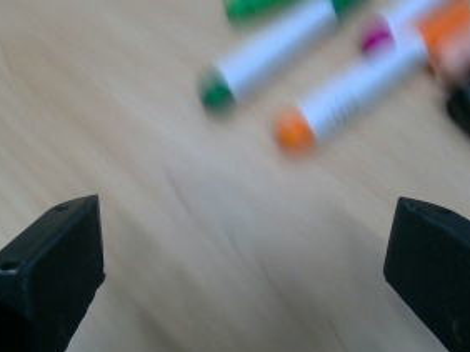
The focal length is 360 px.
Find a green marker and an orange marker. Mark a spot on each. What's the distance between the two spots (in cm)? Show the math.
Green marker: pixel (244, 70), depth ≈ 18.5 cm
Orange marker: pixel (347, 95), depth ≈ 17.5 cm
Difference across the image ≈ 5.1 cm
Depth difference = 18.5 - 17.5 = 1.0 cm
Total distance = √(difference across the image² + depth difference²) = √(5.1² + 1.0²) = 5.2 cm
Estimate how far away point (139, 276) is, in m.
0.141
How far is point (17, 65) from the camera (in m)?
0.198
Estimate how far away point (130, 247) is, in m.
0.146
